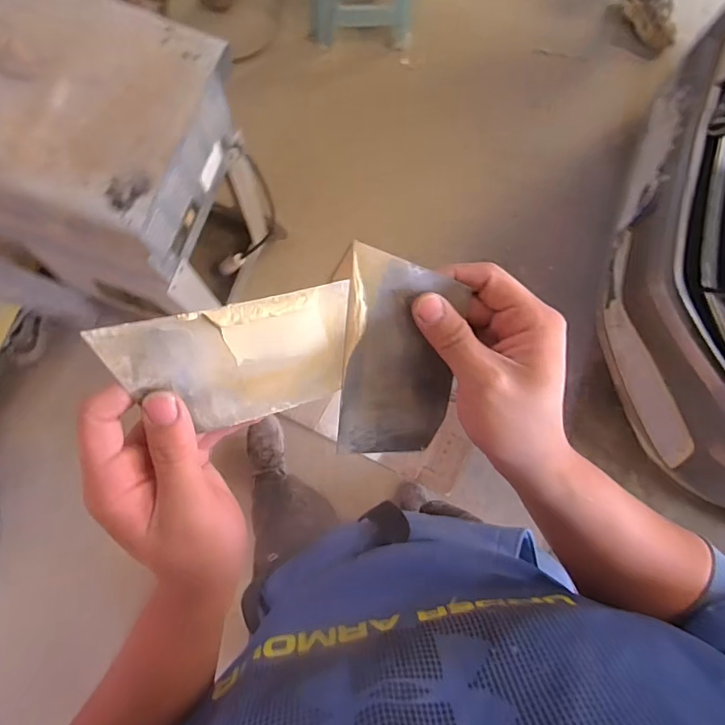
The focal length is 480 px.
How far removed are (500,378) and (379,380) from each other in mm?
78

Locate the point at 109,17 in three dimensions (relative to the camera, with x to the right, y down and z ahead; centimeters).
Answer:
(-39.6, -54.0, 75.9)

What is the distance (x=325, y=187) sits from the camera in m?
2.176

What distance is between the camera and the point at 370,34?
1.802 meters

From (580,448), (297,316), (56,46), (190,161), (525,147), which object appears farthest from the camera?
(525,147)

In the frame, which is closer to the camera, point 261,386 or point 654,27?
point 261,386

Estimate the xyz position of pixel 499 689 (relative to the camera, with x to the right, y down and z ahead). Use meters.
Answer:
(0.075, 0.180, 0.266)

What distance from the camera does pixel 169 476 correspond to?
248mm

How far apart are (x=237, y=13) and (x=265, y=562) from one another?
1976mm

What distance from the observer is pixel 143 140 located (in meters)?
0.749

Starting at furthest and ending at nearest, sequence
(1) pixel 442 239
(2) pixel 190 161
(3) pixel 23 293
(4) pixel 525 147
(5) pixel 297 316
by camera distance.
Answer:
1. (1) pixel 442 239
2. (4) pixel 525 147
3. (3) pixel 23 293
4. (2) pixel 190 161
5. (5) pixel 297 316

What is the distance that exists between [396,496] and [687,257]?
1.041m

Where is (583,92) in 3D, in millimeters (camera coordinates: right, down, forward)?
(847, -1035, 1854)

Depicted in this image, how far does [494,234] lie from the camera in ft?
7.100

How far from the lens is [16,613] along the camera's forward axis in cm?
153.8

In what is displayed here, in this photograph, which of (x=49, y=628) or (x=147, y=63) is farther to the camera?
(x=49, y=628)

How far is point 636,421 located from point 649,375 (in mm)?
198

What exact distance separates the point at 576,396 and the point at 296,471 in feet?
3.488

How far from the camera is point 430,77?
6.249ft

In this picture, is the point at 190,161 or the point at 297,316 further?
the point at 190,161

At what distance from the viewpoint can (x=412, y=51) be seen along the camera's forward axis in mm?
1844

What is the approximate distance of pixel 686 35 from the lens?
1.812 meters

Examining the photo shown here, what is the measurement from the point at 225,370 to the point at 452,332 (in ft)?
0.428
